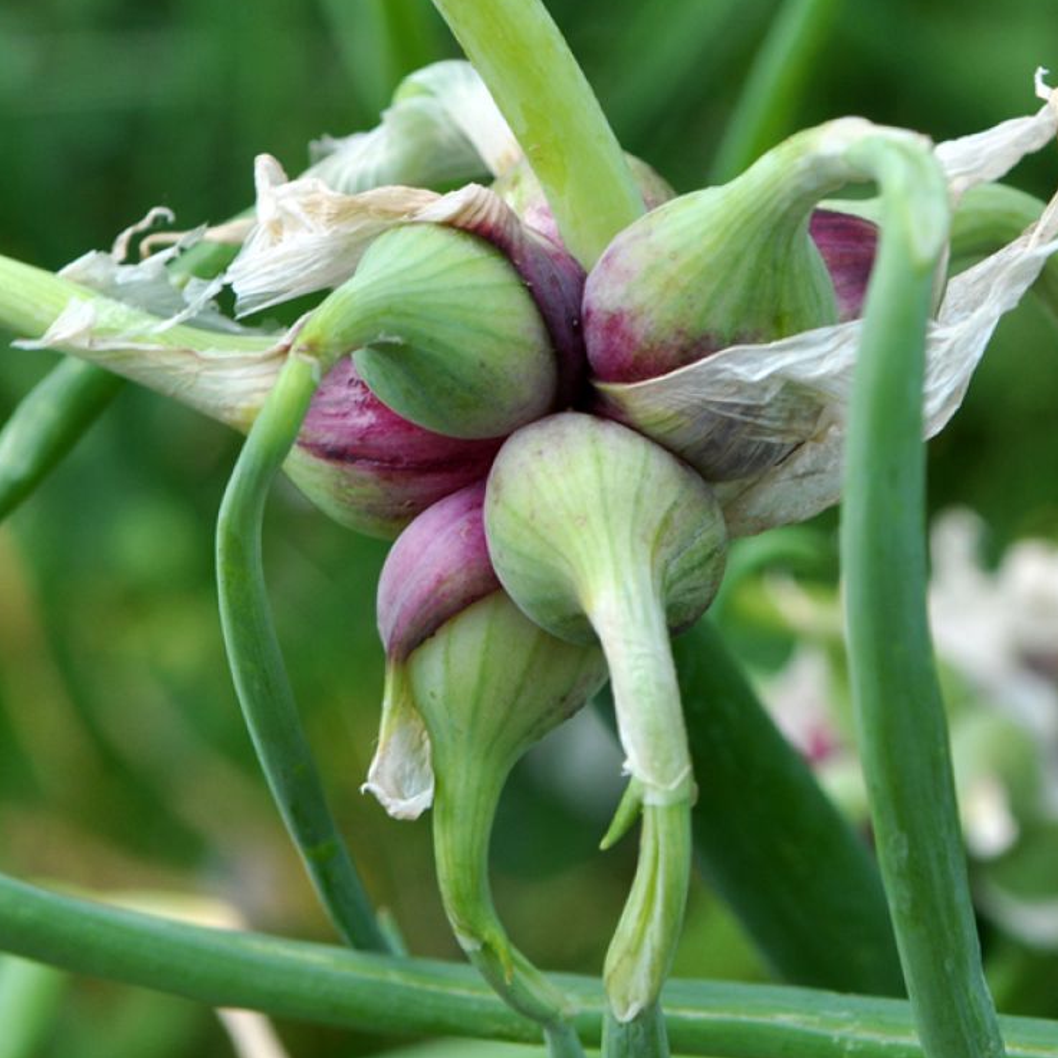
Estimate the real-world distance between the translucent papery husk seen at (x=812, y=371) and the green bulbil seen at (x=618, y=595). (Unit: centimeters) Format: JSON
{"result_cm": 2.0}
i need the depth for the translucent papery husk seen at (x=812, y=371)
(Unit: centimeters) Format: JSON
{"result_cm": 17.5}
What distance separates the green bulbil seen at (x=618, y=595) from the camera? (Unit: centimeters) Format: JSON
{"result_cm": 16.6}
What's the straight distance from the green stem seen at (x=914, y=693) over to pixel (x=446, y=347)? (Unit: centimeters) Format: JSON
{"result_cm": 3.8}
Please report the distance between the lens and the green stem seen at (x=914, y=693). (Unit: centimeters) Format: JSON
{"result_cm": 15.2}
